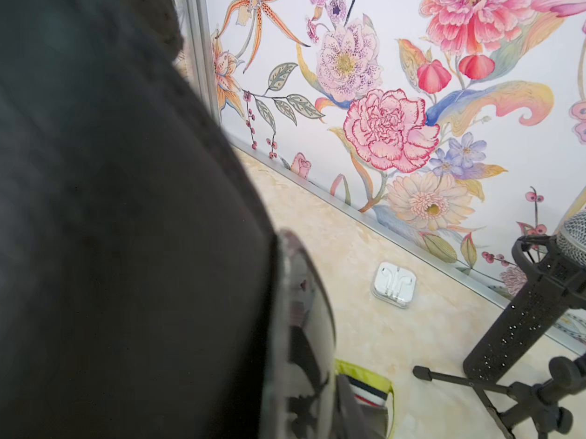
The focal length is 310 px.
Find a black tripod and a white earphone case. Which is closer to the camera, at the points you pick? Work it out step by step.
Black tripod: pixel (567, 377), depth ~ 24.8 cm
White earphone case: pixel (393, 284), depth ~ 46.6 cm
Compare the depths: 24.8 < 46.6
Closer to the camera: black tripod
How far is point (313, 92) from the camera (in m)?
0.547
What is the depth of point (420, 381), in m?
0.388
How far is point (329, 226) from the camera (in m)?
0.558
